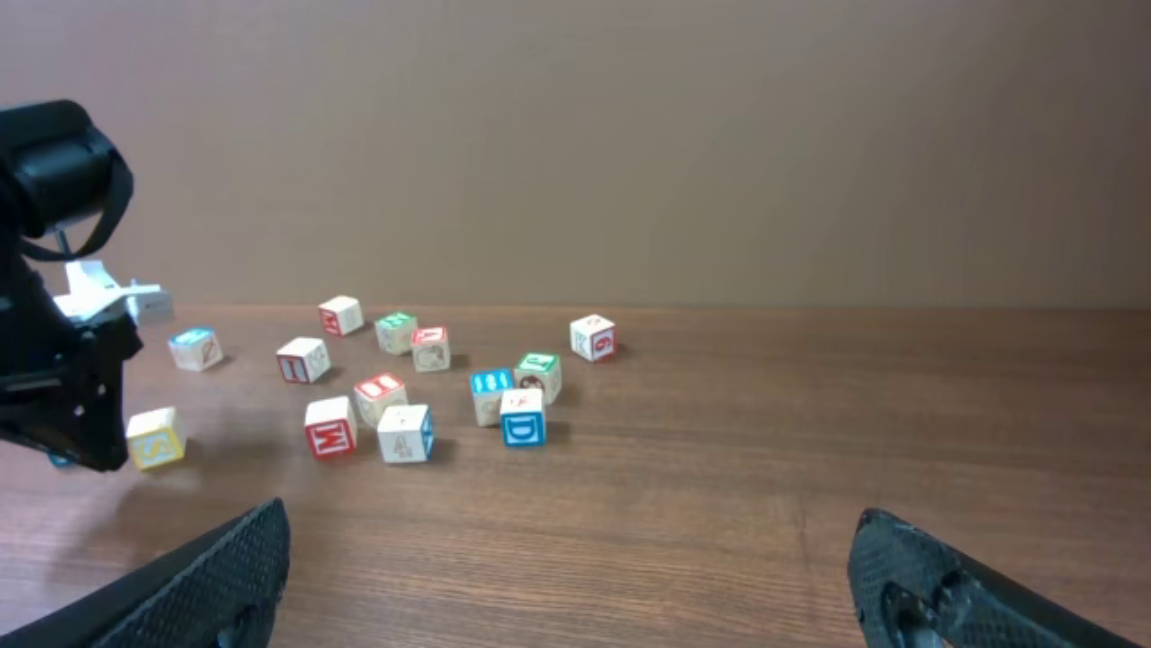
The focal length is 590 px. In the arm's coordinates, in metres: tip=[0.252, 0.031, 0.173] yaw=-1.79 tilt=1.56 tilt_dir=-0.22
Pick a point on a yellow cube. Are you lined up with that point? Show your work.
Yellow cube: pixel (155, 438)
Going straight down, the gripper lands: below the image
Error right in the image: about -0.310 m
Error up in the image: about 0.267 m
Image right, in the arm's axes = (cos(yaw), sin(yaw)) = (cos(-1.79), sin(-1.79)) = (-0.217, -0.976)
Image up, in the arm's axes = (-sin(yaw), cos(yaw)) = (0.976, -0.217)
Move = error right * image right + error up * image up = -0.310 * (-0.217, -0.976) + 0.267 * (0.976, -0.217) = (0.328, 0.245) m
New position = tip + move = (0.252, 0.031) + (0.328, 0.245) = (0.580, 0.276) m
Distance to move = sqrt(0.328^2 + 0.245^2) = 0.409 m
Lined up (within 0.02 m)? 0.409 >= 0.02, so no
